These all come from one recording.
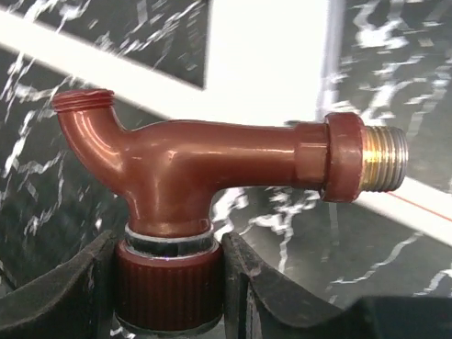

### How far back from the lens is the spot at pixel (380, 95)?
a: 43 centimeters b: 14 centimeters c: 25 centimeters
c: 25 centimeters

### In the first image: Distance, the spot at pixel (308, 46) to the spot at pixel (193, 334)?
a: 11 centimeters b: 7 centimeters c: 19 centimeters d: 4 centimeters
c: 19 centimeters

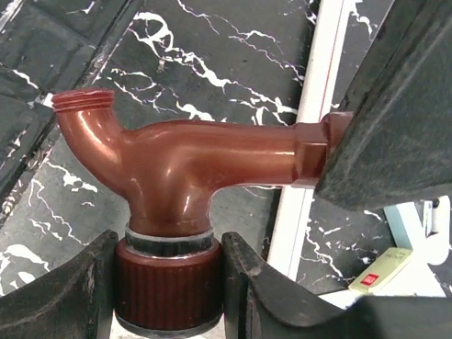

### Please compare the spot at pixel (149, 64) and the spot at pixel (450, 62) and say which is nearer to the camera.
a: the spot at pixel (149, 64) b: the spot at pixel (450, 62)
b: the spot at pixel (450, 62)

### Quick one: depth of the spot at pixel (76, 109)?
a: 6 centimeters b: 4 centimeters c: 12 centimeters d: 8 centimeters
c: 12 centimeters

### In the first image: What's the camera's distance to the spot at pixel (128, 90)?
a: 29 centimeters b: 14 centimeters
a: 29 centimeters

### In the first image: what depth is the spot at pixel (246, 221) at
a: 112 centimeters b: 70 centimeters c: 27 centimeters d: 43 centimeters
c: 27 centimeters

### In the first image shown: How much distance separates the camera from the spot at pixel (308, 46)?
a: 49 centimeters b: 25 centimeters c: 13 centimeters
b: 25 centimeters

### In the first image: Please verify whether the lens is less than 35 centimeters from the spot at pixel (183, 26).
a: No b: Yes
b: Yes

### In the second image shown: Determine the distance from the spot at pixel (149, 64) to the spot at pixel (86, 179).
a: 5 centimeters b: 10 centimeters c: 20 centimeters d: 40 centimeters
b: 10 centimeters

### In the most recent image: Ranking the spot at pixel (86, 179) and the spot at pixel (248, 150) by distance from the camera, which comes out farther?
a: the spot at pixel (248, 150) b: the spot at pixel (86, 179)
b: the spot at pixel (86, 179)

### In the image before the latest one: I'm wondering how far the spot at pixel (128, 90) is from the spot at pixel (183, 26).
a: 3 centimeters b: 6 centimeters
b: 6 centimeters

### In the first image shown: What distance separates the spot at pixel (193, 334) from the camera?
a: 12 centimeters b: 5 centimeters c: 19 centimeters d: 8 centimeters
a: 12 centimeters

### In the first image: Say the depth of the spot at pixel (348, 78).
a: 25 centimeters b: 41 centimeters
a: 25 centimeters

